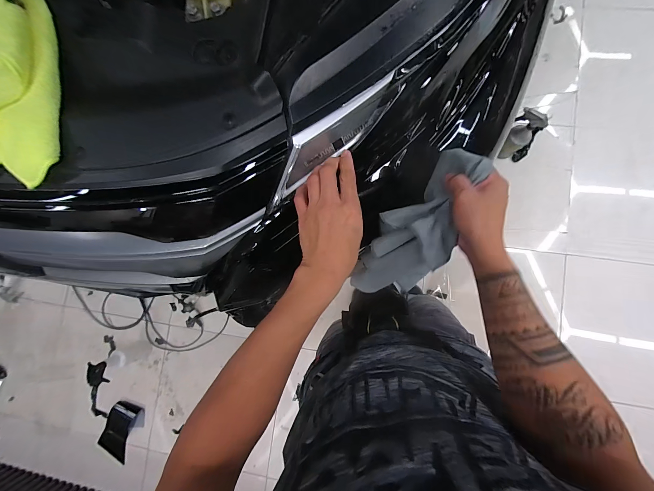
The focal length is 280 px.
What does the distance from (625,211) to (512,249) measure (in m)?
0.545

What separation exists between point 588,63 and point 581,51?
89 mm

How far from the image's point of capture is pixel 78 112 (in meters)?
0.352

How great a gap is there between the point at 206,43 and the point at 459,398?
0.504m

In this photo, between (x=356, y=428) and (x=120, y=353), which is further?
(x=120, y=353)

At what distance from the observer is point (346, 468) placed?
0.197 meters

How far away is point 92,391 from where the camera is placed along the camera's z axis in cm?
153.9

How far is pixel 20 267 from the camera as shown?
0.575m

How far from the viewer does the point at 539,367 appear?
10.54 inches

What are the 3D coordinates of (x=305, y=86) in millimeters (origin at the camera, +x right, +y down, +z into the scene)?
(-24, -173, 302)

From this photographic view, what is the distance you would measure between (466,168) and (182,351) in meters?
1.648

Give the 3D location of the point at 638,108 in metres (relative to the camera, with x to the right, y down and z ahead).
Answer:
(1.554, -0.682, 1.387)

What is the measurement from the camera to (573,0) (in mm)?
1458

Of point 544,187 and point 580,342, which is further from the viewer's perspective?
point 580,342

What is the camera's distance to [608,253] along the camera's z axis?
149.5cm

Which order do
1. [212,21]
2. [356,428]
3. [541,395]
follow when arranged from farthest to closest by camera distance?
[212,21] → [541,395] → [356,428]

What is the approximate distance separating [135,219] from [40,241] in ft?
1.216

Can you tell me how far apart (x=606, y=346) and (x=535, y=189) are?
3.263 ft

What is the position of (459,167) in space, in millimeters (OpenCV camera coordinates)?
(166, -97, 348)

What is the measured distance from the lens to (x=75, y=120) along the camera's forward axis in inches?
13.80

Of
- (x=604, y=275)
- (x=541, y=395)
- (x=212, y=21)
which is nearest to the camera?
(x=541, y=395)

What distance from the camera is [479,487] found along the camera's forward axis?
0.539 feet

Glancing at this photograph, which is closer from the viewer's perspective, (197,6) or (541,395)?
(541,395)
